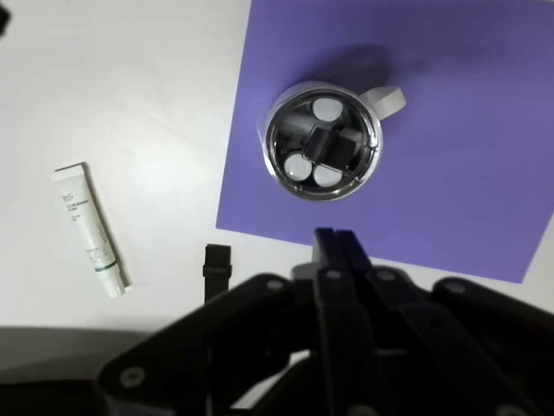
Which is farther from the spot the photo was taken from, pixel 208,237 or the lid near 295,124? Use a full sentence. Answer: Between pixel 208,237 and the lid near 295,124, the object deeper in the scene is pixel 208,237.
